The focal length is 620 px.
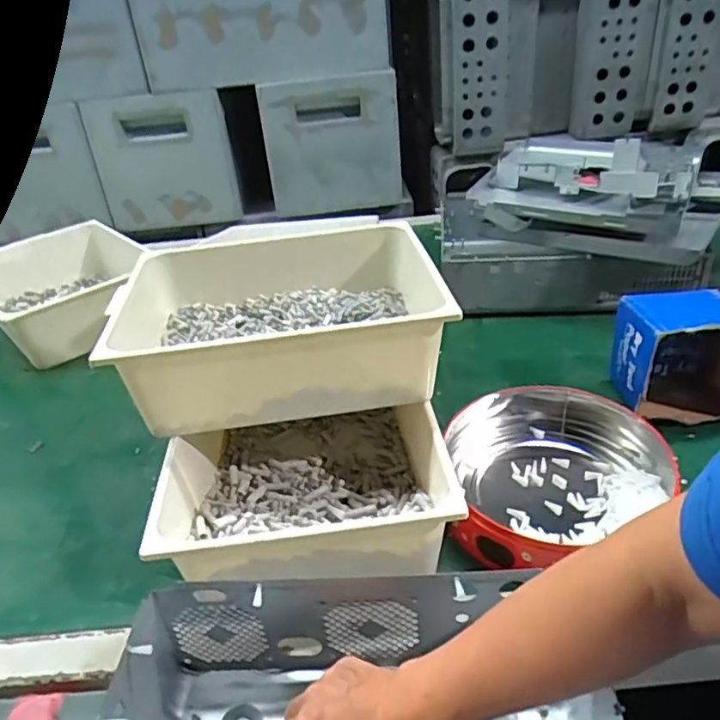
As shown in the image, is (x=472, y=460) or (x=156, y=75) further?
(x=156, y=75)

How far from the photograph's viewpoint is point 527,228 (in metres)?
0.941

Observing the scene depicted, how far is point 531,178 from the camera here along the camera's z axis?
3.317 ft

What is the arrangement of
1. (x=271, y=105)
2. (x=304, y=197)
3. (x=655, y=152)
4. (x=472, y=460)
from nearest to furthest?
(x=472, y=460) → (x=655, y=152) → (x=271, y=105) → (x=304, y=197)

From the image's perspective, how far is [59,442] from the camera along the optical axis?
0.822 m

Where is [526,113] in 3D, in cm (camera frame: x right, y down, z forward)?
(34.8, -51.5, 129.0)

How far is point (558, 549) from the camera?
22.07 inches

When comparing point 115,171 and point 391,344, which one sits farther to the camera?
point 115,171

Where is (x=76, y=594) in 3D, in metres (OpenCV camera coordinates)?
(-0.283, 0.234, 0.615)

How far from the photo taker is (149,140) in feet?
4.091

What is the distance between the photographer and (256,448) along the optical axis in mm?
779

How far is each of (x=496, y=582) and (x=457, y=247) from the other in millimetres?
806

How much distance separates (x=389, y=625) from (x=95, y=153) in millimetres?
1121

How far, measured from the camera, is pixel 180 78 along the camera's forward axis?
1170mm

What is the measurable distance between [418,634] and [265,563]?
5.81 inches

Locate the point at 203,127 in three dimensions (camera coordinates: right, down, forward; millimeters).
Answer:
(-315, -467, 1239)

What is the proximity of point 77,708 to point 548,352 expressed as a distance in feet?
2.358

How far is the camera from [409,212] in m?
1.343

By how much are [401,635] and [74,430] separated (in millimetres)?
557

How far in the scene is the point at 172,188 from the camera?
130.2 cm

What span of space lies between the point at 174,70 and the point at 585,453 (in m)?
0.998

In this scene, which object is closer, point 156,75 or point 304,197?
point 156,75

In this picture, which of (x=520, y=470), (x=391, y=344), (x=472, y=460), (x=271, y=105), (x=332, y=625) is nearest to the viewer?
(x=332, y=625)
